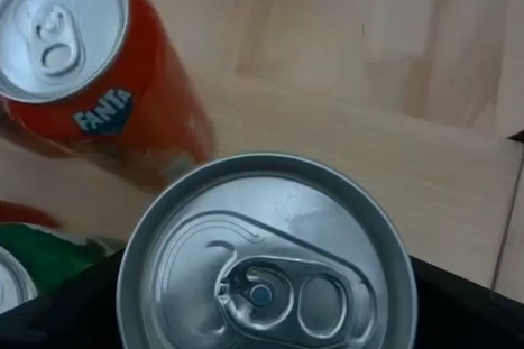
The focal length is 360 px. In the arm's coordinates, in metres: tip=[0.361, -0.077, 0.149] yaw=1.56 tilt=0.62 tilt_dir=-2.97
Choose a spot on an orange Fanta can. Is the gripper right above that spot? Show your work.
Orange Fanta can: pixel (107, 86)
Spot straight below the gripper: (260, 263)
Gap right in the image ~ -0.055 m
Gap up in the image ~ 0.065 m
Image right, in the arm's axes = (cos(yaw), sin(yaw)) = (cos(1.56), sin(1.56)) = (0.011, 1.000)
Image up, in the arm's axes = (-sin(yaw), cos(yaw)) = (-1.000, 0.011)
Move = gap right * image right + gap up * image up = -0.055 * (0.011, 1.000) + 0.065 * (-1.000, 0.011) = (-0.066, -0.054) m
New position = tip + move = (0.361, -0.077) + (-0.066, -0.054) = (0.295, -0.131) m
Distance to move = sqrt((-0.066)**2 + (-0.054)**2) = 0.085 m
Lined up (within 0.02 m)? 0.085 >= 0.02, so no
